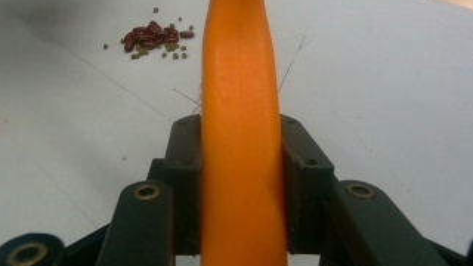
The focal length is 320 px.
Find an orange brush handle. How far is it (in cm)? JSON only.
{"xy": [243, 220], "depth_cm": 7.9}
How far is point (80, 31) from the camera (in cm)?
33.4
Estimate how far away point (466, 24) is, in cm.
31.4
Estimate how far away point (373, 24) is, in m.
0.321
